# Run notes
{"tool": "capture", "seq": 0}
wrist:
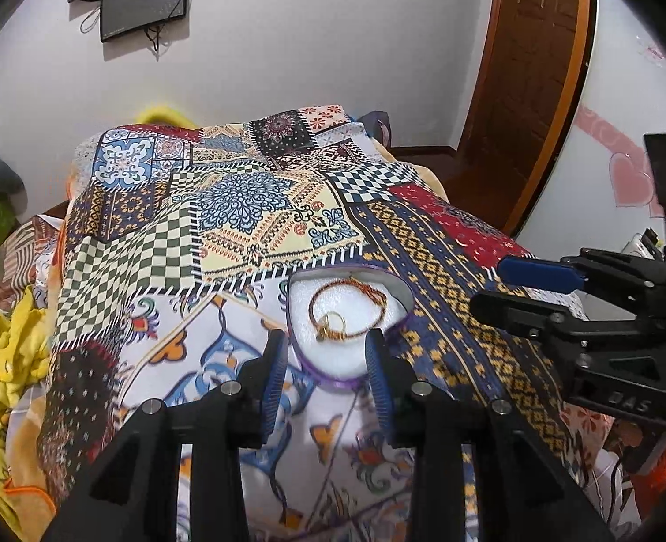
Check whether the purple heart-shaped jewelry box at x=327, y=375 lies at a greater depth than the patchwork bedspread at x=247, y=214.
no
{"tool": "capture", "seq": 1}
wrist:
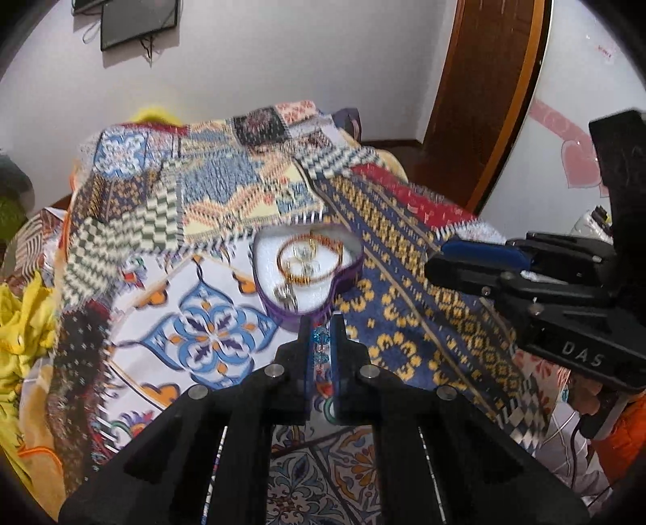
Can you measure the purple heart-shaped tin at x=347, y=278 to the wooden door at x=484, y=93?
193.0 centimeters or so.
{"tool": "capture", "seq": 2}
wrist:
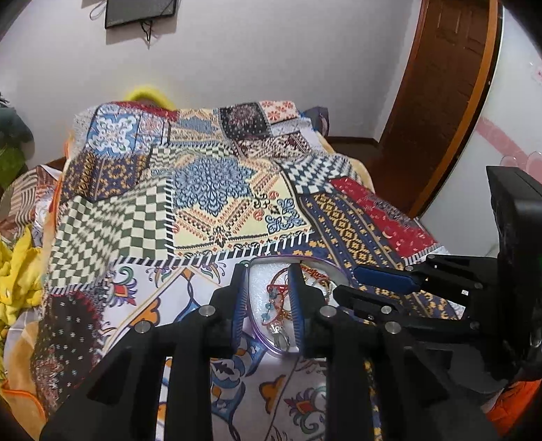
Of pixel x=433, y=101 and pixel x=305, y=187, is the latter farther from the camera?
no
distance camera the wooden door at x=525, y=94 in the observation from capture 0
113.9 centimeters.
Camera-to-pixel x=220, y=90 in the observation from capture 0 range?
Depth: 100.8 centimeters.
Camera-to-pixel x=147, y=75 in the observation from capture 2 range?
It's 87.4 centimeters away.
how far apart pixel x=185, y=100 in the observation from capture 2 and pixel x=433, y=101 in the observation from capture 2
~189.3 centimeters
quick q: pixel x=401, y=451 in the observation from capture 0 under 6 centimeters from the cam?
no
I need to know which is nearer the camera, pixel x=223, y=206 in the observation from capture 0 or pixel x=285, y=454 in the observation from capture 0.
Pixel x=285, y=454 in the observation from capture 0 is in front.
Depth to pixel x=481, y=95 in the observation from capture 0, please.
146.1 centimeters from the camera.
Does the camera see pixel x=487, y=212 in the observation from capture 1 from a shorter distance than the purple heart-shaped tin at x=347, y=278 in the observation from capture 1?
no
